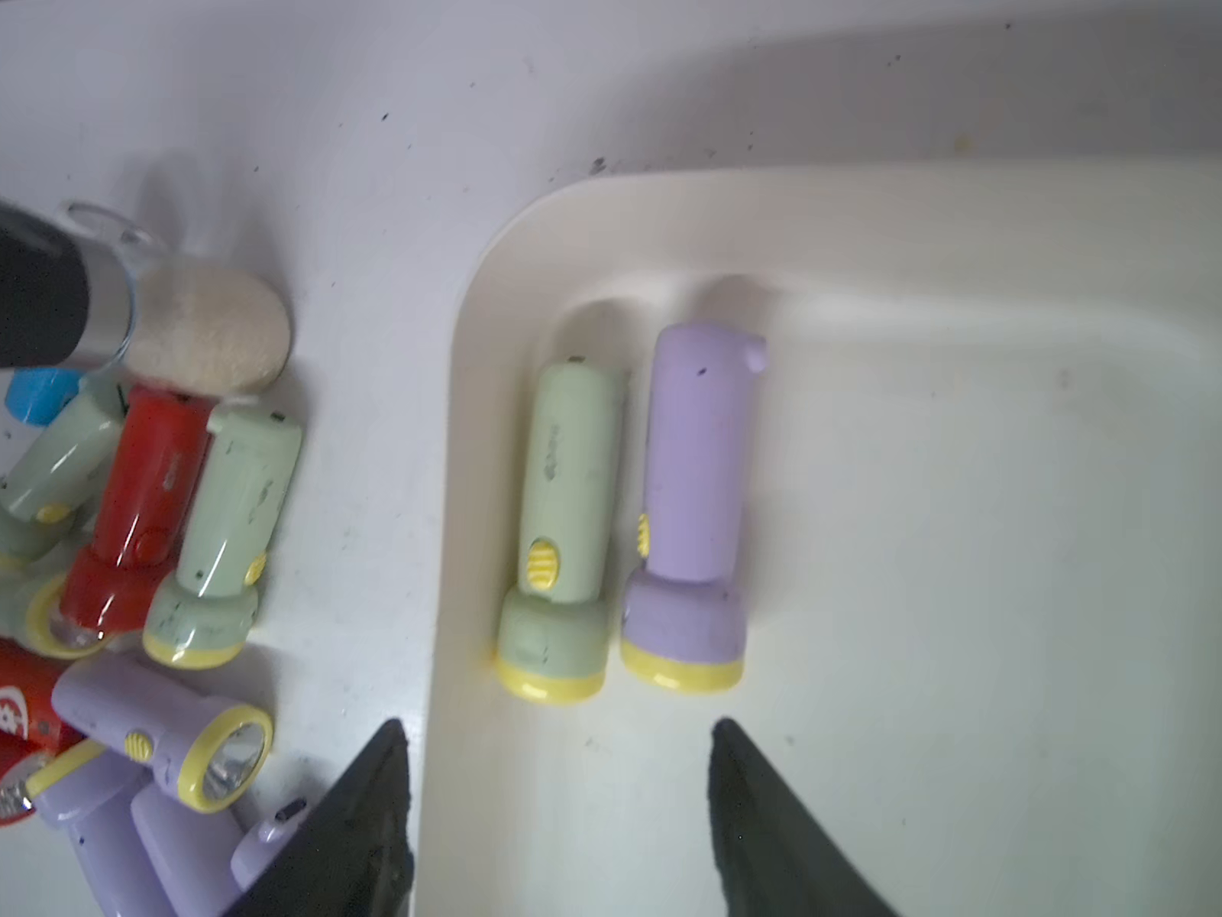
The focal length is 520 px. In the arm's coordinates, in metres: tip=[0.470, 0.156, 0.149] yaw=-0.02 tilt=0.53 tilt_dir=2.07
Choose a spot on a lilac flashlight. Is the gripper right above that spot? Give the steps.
Lilac flashlight: at (692, 509)
Spot straight below the gripper: (634, 603)
Gap right in the picture ≈ 0.020 m
Gap up in the picture ≈ 0.032 m
Picture right, in the arm's axes = (cos(yaw), sin(yaw)) = (cos(-0.02), sin(-0.02)) = (1.000, -0.020)
Picture up, in the arm's axes = (-sin(yaw), cos(yaw)) = (0.020, 1.000)
Move = gap right × picture right + gap up × picture up = 0.020 × (1.000, -0.020) + 0.032 × (0.020, 1.000) = (0.021, 0.032) m
Target = tip + move = (0.470, 0.156) + (0.021, 0.032) = (0.491, 0.188) m
Distance to move = √(0.021² + 0.032²) = 0.038 m
Lined up (within 0.02 m)? 0.038 ≥ 0.02, so no
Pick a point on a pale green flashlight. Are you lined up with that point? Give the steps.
Pale green flashlight: at (555, 524)
Spot straight below the gripper: (634, 603)
Gap right in the picture ≈ -0.030 m
Gap up in the picture ≈ 0.025 m
Picture right, in the arm's axes = (cos(yaw), sin(yaw)) = (cos(-0.02), sin(-0.02)) = (1.000, -0.020)
Picture up, in the arm's axes = (-sin(yaw), cos(yaw)) = (0.020, 1.000)
Move = gap right × picture right + gap up × picture up = -0.030 × (1.000, -0.020) + 0.025 × (0.020, 1.000) = (-0.029, 0.026) m
Target = tip + move = (0.470, 0.156) + (-0.029, 0.026) = (0.441, 0.182) m
Distance to move = √((-0.029)² + 0.026²) = 0.039 m
Lined up (within 0.02 m)? 0.039 ≥ 0.02, so no
